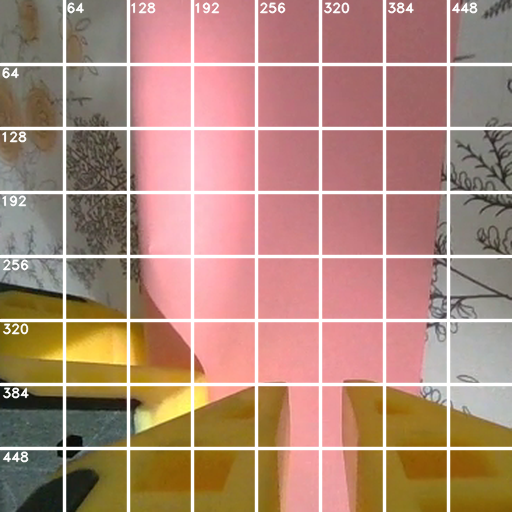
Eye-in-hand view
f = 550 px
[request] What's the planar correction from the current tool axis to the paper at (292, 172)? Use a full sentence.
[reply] To point right at the paper at (292, 172), I need to shift 0.5 cm left and 1.9 cm up.
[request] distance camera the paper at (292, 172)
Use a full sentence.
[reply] From the lens, the paper at (292, 172) is about 13.8 cm away.
